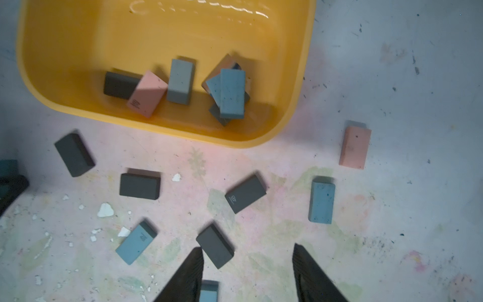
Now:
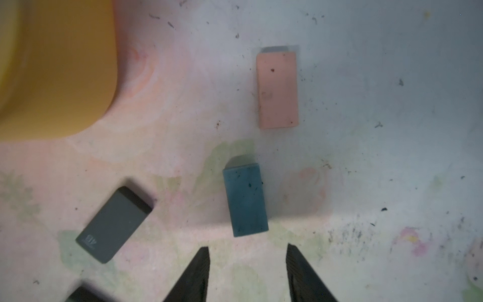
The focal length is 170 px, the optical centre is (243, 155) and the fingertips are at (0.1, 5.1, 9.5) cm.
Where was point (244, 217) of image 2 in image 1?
[319, 212]
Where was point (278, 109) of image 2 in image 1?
[354, 157]
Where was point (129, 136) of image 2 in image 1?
[265, 148]
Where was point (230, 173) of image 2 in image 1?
[318, 185]
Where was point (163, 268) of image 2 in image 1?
[261, 228]
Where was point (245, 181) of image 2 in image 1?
[325, 192]
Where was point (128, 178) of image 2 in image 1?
[257, 171]
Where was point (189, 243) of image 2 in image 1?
[279, 218]
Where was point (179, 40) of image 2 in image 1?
[307, 105]
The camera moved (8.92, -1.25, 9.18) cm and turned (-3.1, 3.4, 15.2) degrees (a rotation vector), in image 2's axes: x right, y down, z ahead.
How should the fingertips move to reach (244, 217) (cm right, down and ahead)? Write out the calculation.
In image 1: (319, 212)
Lens distortion: small
Without the rotation = (319, 212) rotated by (3.1, -3.4, -15.2) degrees = (317, 181)
Disparity in x = 317 - 244 = 73 px
Pixels from centre = 317 - 243 = 74 px
Depth = (focal length * move right - pixels from centre * move ahead) / disparity = (170 * 8.92 - 74 * 9.18) / 73 = (1516.4 - 679.32) / 73 = 837.08 / 73 = 11.5 cm
Right of the camera: about 0.1 cm
Down from the camera: about 3.9 cm
From the fingertips = (right, down, depth) - fingertips = (0.1, 3.9, 11.5) - (0.1, 5.1, 9.5) = (0.0, -1.2, 2.0) cm
Between the fingers? no
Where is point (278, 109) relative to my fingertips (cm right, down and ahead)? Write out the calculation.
In image 1: (354, 157)
Lens distortion: small
Without the rotation = (354, 157) rotated by (3.1, -3.4, -15.2) degrees = (336, 121)
Disparity in x = 336 - 278 = 58 px
Pixels from centre = 336 - 243 = 93 px
Depth = (focal length * move right - pixels from centre * move ahead) / disparity = (170 * 8.92 - 93 * 9.18) / 58 = (1516.4 - 853.74) / 58 = 662.66 / 58 = 11.4 cm
Right of the camera: about 2.4 cm
Down from the camera: about -2.9 cm
From the fingertips = (right, down, depth) - fingertips = (2.4, -2.9, 11.4) - (0.1, 5.1, 9.5) = (2.3, -8.0, 1.9) cm
Between the fingers? no
